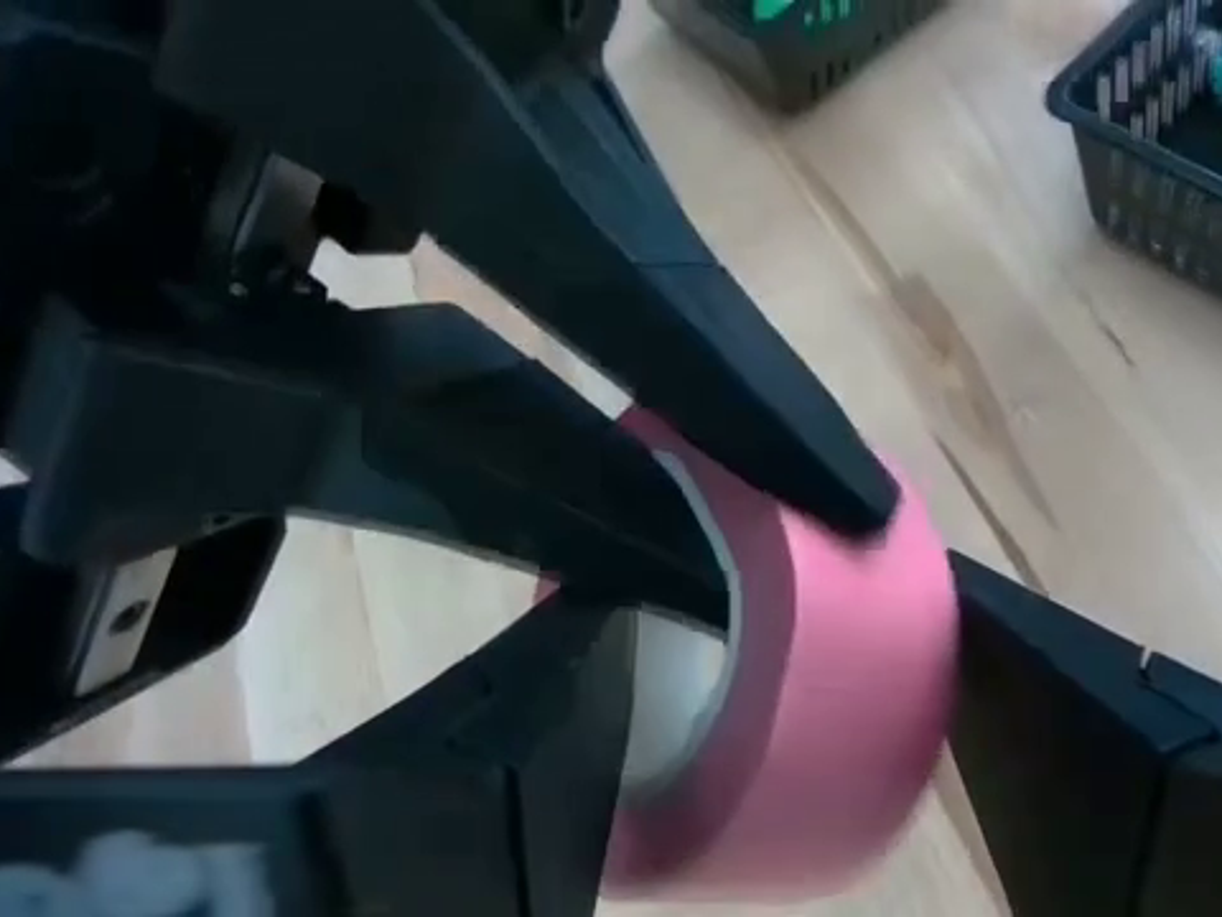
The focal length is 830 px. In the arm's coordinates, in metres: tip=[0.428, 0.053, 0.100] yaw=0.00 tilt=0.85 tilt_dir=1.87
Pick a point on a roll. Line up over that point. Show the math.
Roll: pixel (838, 666)
Going straight down, the gripper lands at: (797, 598)
Offset right in the picture ≈ 0.009 m
Offset up in the picture ≈ -0.013 m
Picture right, in the arm's axes = (cos(yaw), sin(yaw)) = (cos(0.00), sin(0.00)) = (1.000, 0.000)
Picture up, in the arm's axes = (-sin(yaw), cos(yaw)) = (0.000, 1.000)
Move = offset right · picture right + offset up · picture up = 0.009 · (1.000, 0.000) + (-0.013) · (0.000, 1.000) = (0.009, -0.013) m
New position = tip + move = (0.428, 0.053) + (0.009, -0.013) = (0.437, 0.040) m
Length of the move = √(0.009² + (-0.013)²) = 0.016 m
Lined up before the move (within 0.02 m)? 0.016 < 0.02, so yes
